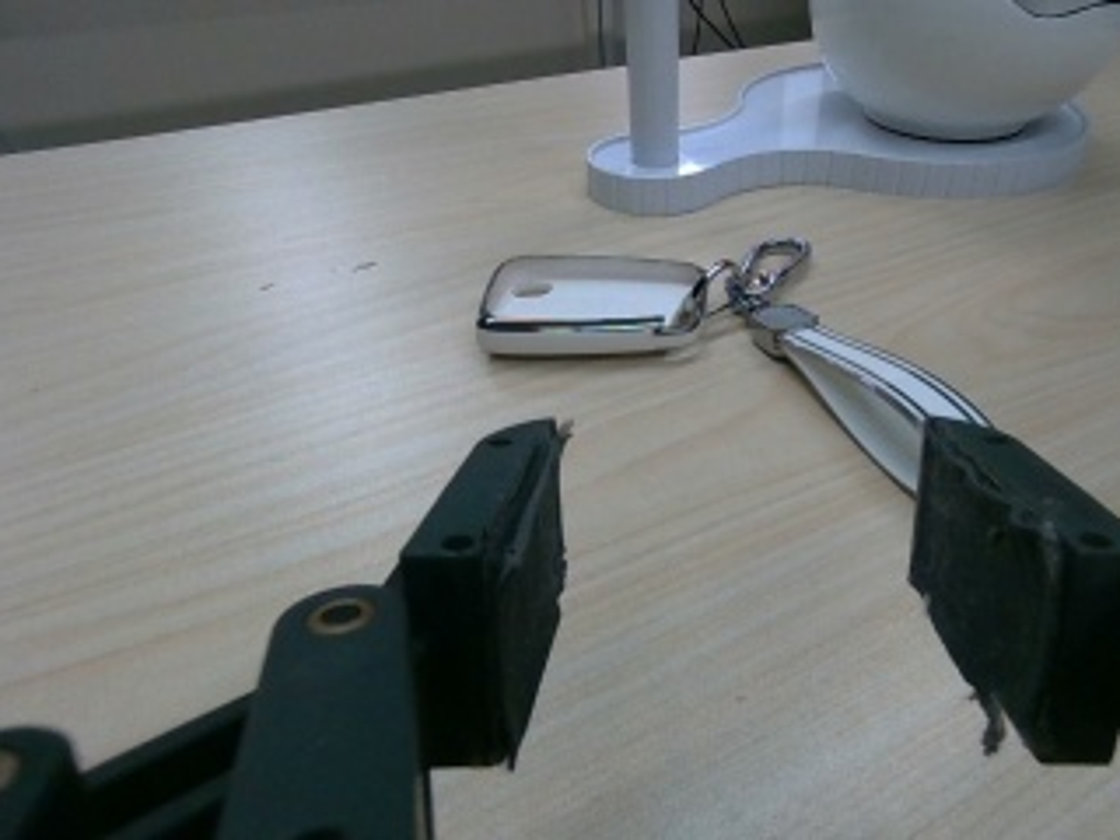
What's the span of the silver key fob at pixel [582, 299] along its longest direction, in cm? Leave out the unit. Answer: 7
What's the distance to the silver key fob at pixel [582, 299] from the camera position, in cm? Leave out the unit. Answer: 23
